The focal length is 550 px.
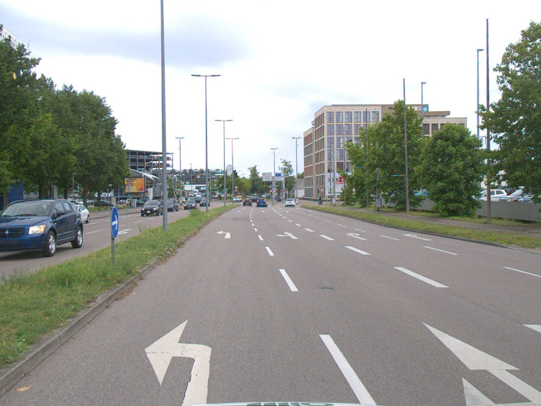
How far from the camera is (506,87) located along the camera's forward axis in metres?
27.5

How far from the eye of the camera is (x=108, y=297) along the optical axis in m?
7.72

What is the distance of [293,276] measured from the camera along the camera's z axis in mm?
11135

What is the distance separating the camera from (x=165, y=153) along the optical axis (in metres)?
22.1

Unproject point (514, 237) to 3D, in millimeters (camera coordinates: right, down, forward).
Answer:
(9119, 1233, 20563)

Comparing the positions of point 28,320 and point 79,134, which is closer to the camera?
point 28,320

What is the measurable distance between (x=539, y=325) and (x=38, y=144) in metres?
57.2

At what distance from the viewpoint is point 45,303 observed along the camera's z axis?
6.92m

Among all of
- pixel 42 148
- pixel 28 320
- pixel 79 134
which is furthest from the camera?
pixel 79 134

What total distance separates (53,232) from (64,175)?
6267 centimetres

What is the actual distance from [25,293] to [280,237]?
15511 millimetres

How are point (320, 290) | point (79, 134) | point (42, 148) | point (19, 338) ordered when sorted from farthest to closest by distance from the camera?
point (79, 134)
point (42, 148)
point (320, 290)
point (19, 338)

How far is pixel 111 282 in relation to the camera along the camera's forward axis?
874cm

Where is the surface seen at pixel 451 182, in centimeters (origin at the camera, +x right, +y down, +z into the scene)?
(1311, -140, 3971)

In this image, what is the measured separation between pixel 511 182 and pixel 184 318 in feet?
78.7

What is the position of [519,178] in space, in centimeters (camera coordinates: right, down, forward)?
(1204, -113, 2658)

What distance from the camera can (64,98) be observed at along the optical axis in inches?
2733

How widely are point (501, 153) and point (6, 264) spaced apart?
77.9 feet

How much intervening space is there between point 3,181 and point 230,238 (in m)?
33.5

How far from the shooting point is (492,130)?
2952 centimetres

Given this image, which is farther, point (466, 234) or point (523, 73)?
point (523, 73)

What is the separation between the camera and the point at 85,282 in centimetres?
846

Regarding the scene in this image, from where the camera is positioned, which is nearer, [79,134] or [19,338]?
[19,338]
